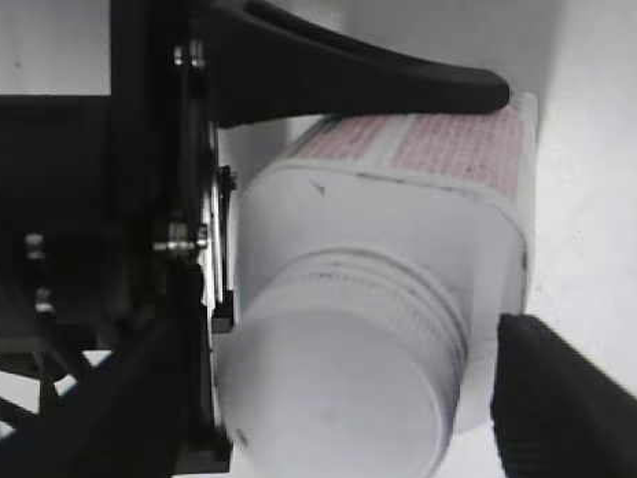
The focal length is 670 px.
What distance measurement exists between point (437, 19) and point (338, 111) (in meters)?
0.063

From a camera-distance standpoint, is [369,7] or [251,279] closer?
[251,279]

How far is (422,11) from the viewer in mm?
191

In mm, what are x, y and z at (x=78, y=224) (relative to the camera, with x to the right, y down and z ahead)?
(-47, -3, 136)

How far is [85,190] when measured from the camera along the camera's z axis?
5.38 inches

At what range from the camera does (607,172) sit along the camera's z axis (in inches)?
7.69

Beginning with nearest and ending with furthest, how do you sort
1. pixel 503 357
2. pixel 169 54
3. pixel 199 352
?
pixel 503 357, pixel 169 54, pixel 199 352

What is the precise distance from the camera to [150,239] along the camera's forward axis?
0.142m

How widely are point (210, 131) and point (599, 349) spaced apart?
0.151 metres

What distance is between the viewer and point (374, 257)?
11.0cm

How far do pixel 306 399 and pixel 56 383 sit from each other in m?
0.139

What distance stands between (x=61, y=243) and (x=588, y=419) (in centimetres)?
10.2

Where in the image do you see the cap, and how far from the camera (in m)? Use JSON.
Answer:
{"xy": [348, 399], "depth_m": 0.101}

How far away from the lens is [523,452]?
10.5 centimetres

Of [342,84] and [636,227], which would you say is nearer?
[342,84]

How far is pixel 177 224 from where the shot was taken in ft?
0.468

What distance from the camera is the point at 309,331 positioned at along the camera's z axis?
0.328ft

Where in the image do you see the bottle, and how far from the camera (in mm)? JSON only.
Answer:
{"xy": [452, 184], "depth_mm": 117}

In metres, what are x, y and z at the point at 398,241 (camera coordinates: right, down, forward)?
(0.014, 0.000, 0.114)
